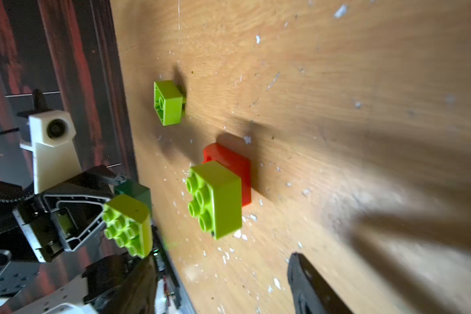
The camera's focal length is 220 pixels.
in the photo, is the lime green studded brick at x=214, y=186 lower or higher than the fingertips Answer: higher
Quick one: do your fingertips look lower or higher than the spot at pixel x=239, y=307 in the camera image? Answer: higher
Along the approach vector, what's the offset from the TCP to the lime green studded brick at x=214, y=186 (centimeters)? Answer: 3.4
